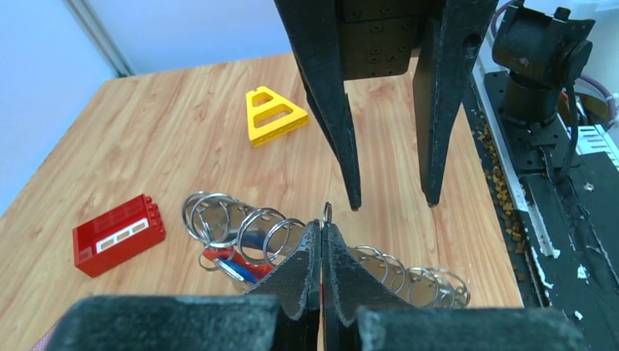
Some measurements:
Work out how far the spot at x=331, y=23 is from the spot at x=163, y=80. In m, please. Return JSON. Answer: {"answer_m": 0.70}
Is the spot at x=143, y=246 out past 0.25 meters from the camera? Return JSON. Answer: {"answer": true}
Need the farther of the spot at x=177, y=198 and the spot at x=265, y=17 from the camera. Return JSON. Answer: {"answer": "spot at x=265, y=17"}
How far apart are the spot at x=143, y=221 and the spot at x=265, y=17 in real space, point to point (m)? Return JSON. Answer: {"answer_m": 0.47}
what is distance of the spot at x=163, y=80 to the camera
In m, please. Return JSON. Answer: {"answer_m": 0.76}
